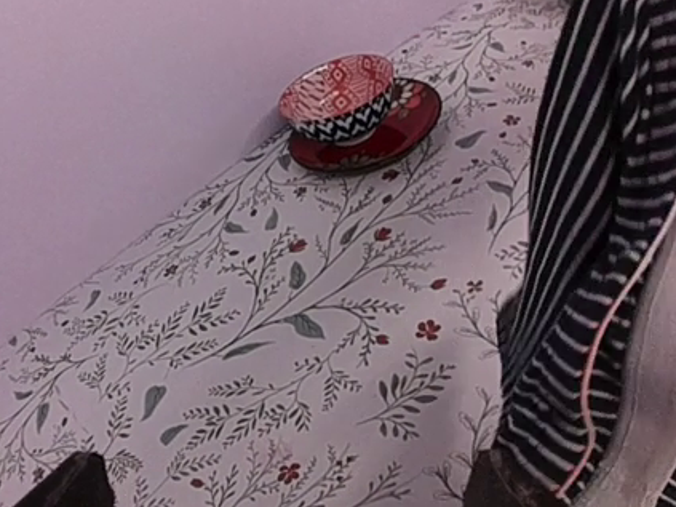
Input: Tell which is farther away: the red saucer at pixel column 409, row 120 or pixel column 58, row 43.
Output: red saucer at pixel column 409, row 120
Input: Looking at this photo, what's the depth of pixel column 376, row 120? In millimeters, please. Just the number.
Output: 483
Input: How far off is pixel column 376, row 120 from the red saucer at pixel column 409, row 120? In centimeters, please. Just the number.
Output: 5.4
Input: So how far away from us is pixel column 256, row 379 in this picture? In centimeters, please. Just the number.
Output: 37.4
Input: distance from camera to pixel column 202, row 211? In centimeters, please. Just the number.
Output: 54.5
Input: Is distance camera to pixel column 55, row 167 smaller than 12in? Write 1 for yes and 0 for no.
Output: 0
